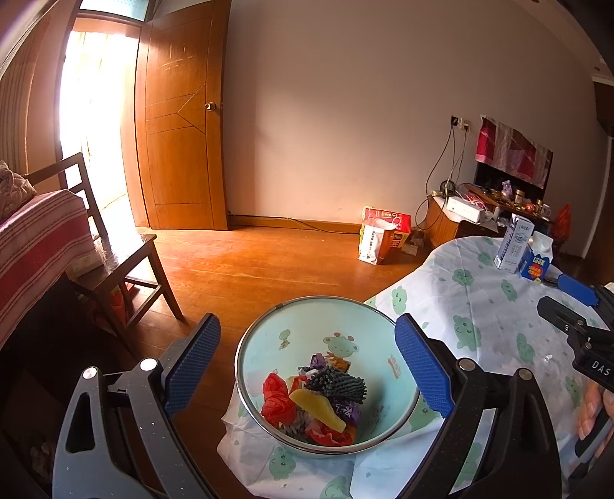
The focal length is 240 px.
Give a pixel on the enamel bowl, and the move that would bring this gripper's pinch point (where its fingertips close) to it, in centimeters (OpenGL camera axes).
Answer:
[269, 345], offset (-5.5, -10.1, -19.3)

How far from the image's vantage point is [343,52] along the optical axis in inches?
46.66

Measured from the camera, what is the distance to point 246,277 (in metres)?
1.345

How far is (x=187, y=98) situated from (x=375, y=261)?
1.750 m

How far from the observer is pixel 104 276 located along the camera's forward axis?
569mm

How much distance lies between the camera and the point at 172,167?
1.535 metres

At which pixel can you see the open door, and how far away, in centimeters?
[180,134], 140.4 centimeters

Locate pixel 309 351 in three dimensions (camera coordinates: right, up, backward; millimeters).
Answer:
(4, -173, -388)

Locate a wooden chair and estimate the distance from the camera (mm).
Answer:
(127, 265), 668 mm

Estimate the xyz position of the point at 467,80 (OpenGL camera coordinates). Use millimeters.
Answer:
(1227, 1313, -1129)

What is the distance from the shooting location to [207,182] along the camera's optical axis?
5.266 feet

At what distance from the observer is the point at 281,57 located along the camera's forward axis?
1224mm

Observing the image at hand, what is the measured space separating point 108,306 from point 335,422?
780mm

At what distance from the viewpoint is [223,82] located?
1.316 metres

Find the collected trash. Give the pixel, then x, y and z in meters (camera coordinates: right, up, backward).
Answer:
[319, 399], at (0.015, -0.192, -0.266)

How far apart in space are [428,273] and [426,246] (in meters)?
1.521

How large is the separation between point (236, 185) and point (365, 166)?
979 mm

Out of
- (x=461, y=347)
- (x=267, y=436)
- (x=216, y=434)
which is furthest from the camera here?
(x=216, y=434)

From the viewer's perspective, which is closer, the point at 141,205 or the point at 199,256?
the point at 199,256

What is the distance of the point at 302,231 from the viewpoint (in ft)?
6.062

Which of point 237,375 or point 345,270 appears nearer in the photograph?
point 237,375
